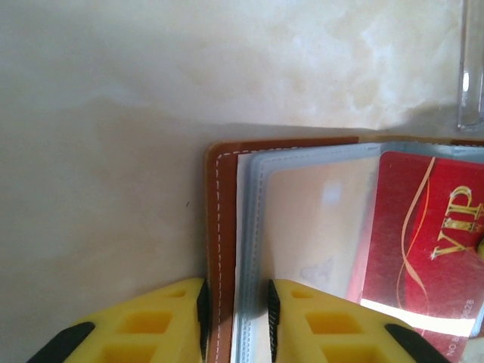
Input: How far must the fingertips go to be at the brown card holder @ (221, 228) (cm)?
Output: 2.5 cm
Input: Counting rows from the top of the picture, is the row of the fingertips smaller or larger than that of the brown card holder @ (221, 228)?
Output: larger
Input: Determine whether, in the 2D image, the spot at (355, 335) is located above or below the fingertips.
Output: below
